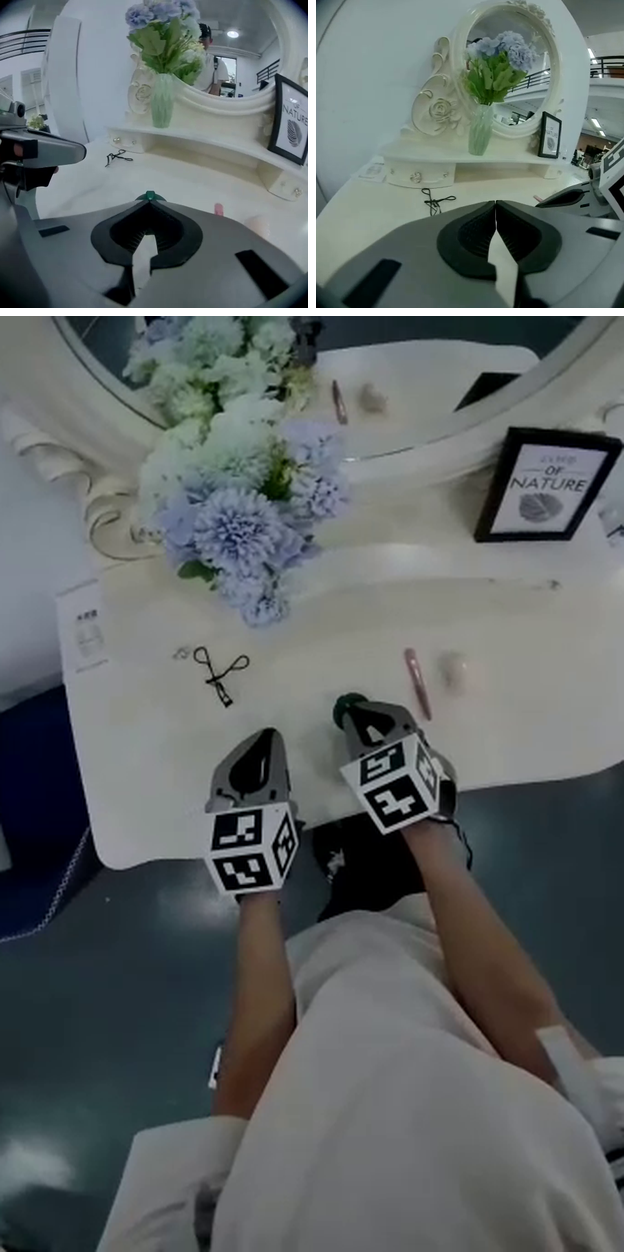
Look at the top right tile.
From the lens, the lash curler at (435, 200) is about 208 mm away.
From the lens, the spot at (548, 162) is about 329 mm away.
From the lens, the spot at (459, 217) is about 71 mm away.
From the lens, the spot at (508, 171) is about 409 mm away.
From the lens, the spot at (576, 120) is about 499 mm away.
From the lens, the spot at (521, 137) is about 390 mm away.
